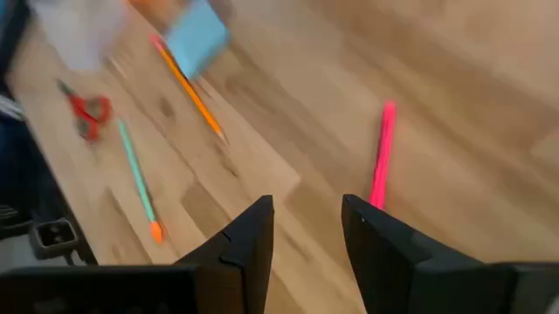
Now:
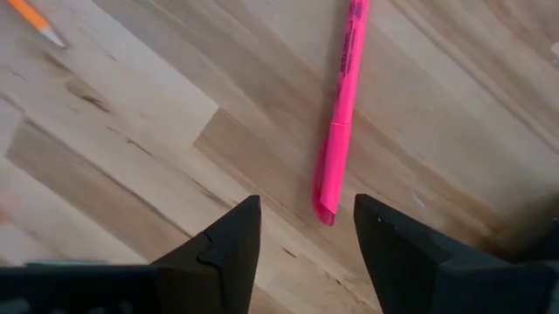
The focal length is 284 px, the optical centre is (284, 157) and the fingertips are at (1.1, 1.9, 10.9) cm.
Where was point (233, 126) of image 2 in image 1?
[309, 192]
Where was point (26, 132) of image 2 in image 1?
[194, 188]
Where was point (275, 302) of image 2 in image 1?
out of view
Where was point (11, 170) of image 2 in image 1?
[180, 210]
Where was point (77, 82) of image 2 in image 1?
[225, 159]
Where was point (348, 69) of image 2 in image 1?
[381, 157]
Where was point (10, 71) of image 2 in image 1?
[197, 154]
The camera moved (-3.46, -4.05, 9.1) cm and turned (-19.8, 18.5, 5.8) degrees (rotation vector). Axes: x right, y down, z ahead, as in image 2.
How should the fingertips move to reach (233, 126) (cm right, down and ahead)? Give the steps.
Match in image 1: (309, 192)
Lens distortion: small
Corrected for the turn = (309, 192) rotated by (19.8, -18.5, -5.8) degrees = (213, 94)
Parallax in y = 94 − 126 = -32 px
Pixels from centre = 94 − 157 = -63 px
Depth = (focal length × move down − pixels from centre × move ahead) ÷ parallax = (284 × (-4.05) − (-63) × 9.1) ÷ (-32) = (-1150.2 − (-573.3)) ÷ (-32) = -576.9 ÷ (-32) = 18.0 cm
Right of the camera = (x − centre x) × depth ÷ focal length = (233 − 284) × 18.0 ÷ 284 = -3.2 cm
Down from the camera = (y − centre y) × depth ÷ focal length = (126 − 157) × 18.0 ÷ 284 = -2.0 cm
From the fingertips = (right, down, depth) − fingertips = (-3.2, -2.0, 18.0) − (1.1, 1.9, 10.9) = (-4.3, -3.9, 7.1) cm
Between the fingers? no
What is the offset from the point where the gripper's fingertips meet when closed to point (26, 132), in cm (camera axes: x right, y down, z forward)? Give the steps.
Match in image 1: (194, 188)
Lens distortion: small
Corrected for the turn = (194, 188) rotated by (19.8, -18.5, -5.8) degrees = (73, 101)
Parallax in x = 73 − 26 = 47 px
Pixels from centre = 73 − 284 = -211 px
Depth = (focal length × move right − pixels from centre × move ahead) ÷ parallax = (284 × (-3.46) − (-211) × 9.1) ÷ 47 = (-982.64 − (-1920.1)) ÷ 47 = 937.46 ÷ 47 = 19.9 cm
Right of the camera ≈ -18.3 cm
Down from the camera ≈ -1.8 cm
From the fingertips = (right, down, depth) − fingertips = (-18.3, -1.8, 19.9) − (1.1, 1.9, 10.9) = (-19.4, -3.7, 9.0) cm
Between the fingers? no
